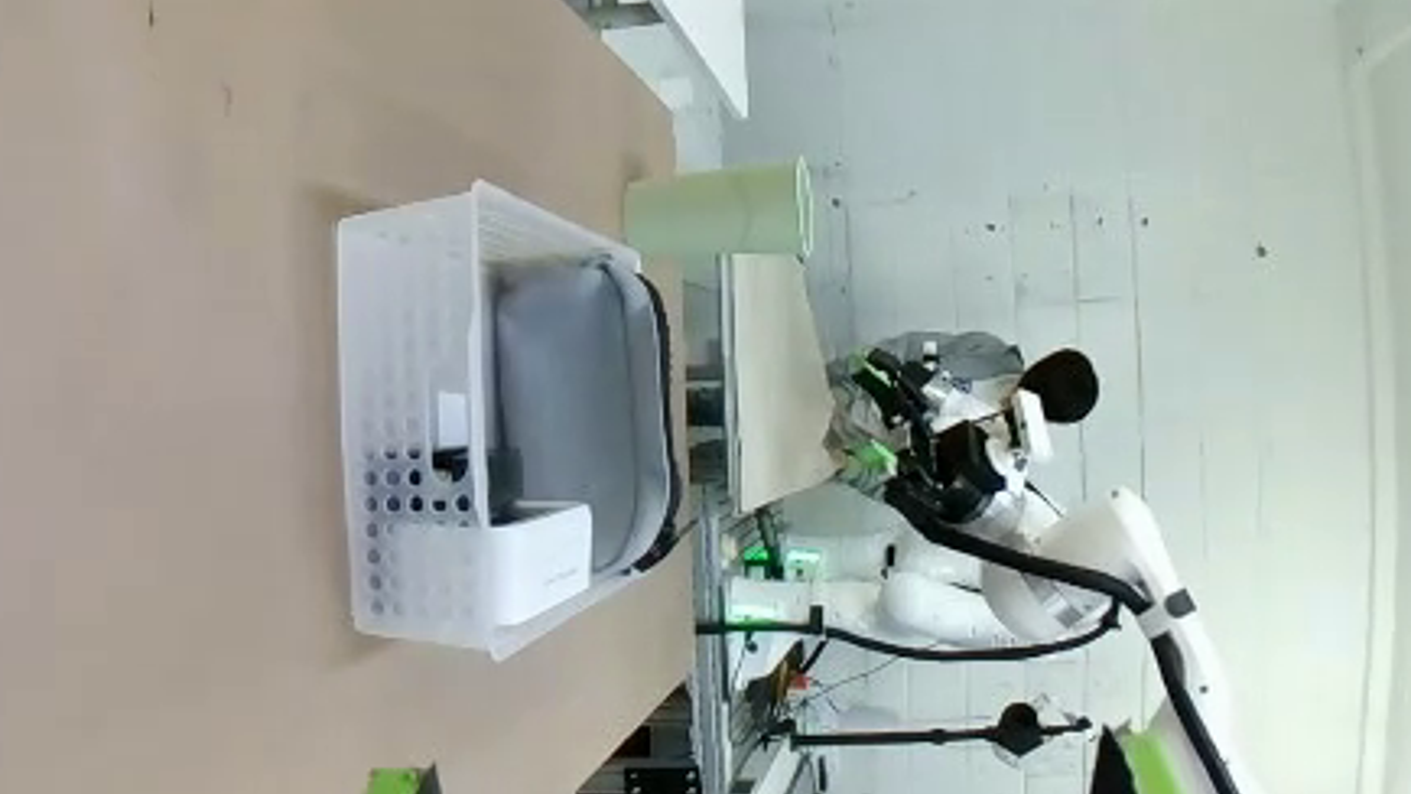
How much is the width of the cup? I need it in centimetres.
Approx. 7.6 cm.
How much distance separates the camera from the cup? I need it in centimetres.
Approx. 98.9 cm.
Give me the direct distance from the cup at (726, 209) to the basket at (395, 405). I need it in centimetres.
Approx. 53.0 cm.
